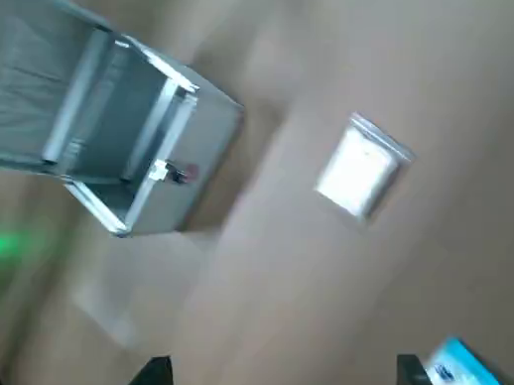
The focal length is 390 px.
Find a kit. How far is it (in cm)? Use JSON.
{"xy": [129, 159], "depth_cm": 67.9}
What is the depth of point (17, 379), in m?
0.877
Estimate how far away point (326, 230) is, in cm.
55.9
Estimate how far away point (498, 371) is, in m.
0.478
